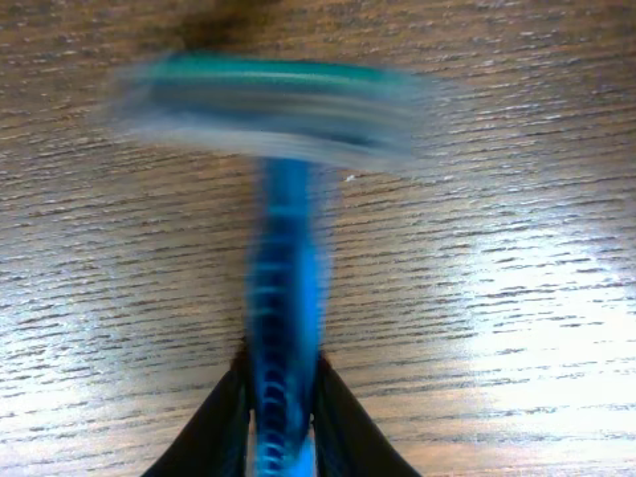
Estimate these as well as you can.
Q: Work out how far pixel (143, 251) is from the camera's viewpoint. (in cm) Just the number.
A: 8.0
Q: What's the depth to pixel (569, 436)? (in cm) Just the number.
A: 10.9
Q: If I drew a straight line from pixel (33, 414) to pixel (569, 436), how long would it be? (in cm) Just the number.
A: 12.9
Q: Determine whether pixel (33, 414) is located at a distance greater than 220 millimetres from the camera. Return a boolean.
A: false
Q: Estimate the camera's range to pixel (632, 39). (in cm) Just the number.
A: 6.9
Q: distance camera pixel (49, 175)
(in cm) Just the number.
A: 7.2
